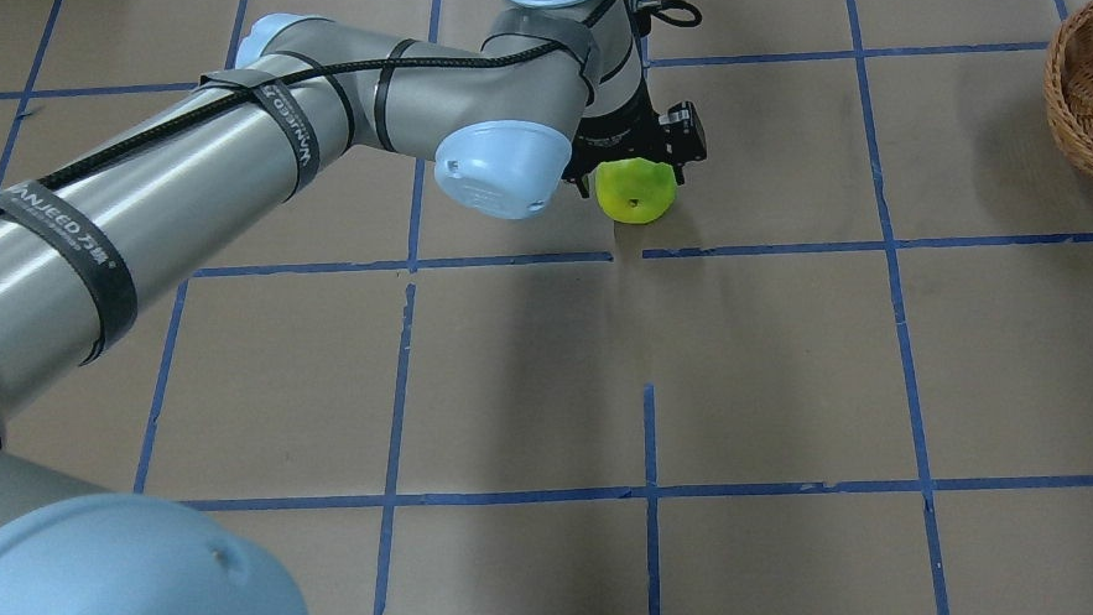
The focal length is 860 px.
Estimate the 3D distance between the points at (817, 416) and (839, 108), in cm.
34.6
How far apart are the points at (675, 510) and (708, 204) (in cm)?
31.2
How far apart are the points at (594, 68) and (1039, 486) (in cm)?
54.4
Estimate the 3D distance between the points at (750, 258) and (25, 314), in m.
0.647
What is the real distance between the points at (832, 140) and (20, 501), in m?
0.821
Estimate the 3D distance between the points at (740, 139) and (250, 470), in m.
0.593
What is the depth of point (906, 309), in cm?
84.4
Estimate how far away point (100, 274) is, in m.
0.369
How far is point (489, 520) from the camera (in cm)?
78.3
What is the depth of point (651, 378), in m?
0.831
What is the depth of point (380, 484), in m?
0.802
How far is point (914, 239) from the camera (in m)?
0.872
